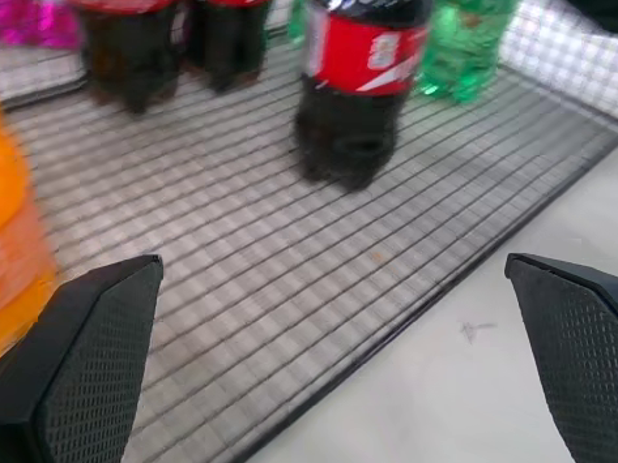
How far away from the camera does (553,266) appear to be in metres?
0.09

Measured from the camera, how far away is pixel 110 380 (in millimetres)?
76

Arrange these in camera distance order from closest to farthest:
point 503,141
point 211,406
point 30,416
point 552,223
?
point 30,416 → point 211,406 → point 552,223 → point 503,141

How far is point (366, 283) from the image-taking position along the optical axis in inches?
9.97

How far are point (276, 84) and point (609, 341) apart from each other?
0.33m

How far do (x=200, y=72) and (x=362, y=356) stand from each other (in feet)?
0.72

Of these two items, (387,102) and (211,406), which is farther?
(387,102)

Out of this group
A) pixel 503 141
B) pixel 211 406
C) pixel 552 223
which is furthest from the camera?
pixel 503 141

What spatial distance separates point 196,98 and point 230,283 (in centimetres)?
16.0

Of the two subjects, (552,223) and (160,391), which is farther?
(552,223)

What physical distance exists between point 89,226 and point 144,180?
42 mm

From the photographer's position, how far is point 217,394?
20.3cm

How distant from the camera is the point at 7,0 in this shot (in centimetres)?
34.3

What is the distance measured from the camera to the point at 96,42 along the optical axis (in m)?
0.28

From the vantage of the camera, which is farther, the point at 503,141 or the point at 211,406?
the point at 503,141

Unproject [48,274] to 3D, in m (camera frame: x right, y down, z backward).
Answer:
(-0.101, 0.017, -0.197)

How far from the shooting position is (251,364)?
8.42 inches

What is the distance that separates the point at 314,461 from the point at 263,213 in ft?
0.43

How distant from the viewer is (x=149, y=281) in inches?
3.80

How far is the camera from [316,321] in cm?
23.4

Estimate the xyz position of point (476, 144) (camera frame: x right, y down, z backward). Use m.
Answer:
(0.113, -0.060, -0.353)

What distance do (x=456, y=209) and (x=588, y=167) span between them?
11.8 centimetres

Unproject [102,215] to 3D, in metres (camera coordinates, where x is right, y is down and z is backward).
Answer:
(-0.106, -0.008, -0.260)
